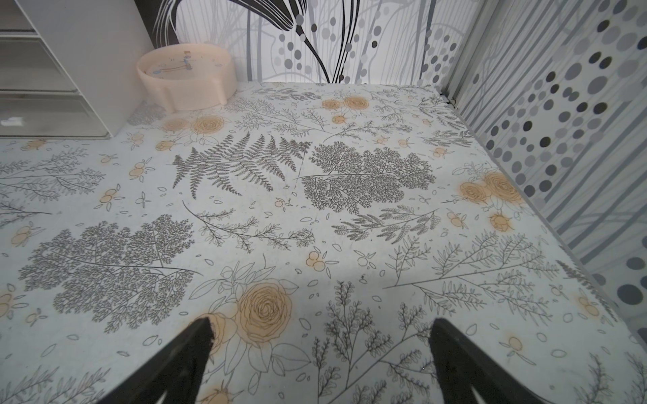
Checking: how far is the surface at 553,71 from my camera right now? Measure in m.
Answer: Around 0.284 metres
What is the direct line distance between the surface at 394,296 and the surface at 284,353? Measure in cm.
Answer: Around 8.9 centimetres
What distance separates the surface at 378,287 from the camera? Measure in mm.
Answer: Around 180 millimetres
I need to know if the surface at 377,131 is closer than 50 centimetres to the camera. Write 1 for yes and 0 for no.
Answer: 1
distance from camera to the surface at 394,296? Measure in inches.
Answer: Around 6.9 inches
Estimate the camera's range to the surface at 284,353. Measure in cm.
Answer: Around 14.9 centimetres
